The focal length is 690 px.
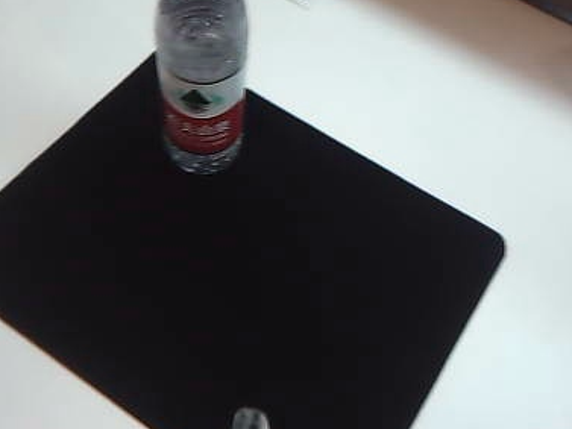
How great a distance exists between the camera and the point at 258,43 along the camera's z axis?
25.99 inches

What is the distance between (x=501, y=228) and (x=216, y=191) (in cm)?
24.2

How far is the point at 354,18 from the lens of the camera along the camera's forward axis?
68.8cm

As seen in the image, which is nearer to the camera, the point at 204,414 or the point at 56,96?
the point at 204,414

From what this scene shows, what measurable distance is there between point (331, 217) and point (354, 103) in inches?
4.96

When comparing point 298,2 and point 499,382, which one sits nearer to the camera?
point 499,382

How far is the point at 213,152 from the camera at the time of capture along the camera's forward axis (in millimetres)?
548

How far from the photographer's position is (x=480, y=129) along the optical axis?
63.2 cm

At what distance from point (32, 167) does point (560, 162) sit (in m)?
0.459

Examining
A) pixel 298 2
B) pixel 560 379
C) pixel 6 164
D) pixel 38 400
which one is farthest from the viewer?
pixel 298 2

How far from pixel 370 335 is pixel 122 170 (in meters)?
0.243

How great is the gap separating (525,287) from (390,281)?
4.38 inches

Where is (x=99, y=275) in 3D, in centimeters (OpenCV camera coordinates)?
(-14.1, 4.6, 52.7)

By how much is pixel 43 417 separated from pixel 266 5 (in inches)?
16.94

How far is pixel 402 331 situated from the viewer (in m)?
0.527

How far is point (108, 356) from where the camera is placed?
498 millimetres

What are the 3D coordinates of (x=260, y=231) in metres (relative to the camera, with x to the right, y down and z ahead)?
(-0.021, 0.013, 0.557)

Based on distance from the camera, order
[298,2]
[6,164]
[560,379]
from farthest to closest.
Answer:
1. [298,2]
2. [6,164]
3. [560,379]

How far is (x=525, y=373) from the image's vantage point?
52.2 centimetres

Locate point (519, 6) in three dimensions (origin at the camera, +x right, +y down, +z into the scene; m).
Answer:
(0.245, -0.218, 0.716)

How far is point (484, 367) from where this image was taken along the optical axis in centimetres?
52.2

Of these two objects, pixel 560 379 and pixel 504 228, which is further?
pixel 504 228

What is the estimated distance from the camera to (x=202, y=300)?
524mm
